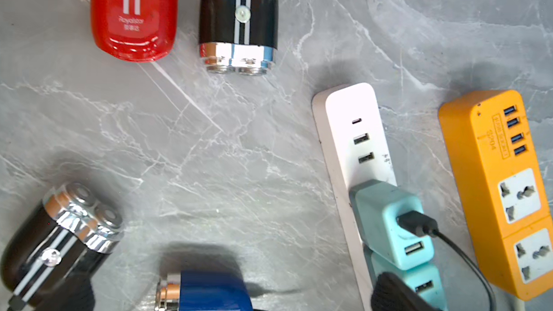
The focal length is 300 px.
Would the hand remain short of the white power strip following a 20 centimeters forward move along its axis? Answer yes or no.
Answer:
no
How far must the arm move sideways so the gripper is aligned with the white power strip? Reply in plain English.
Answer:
8.0 centimeters to the right, more or less.
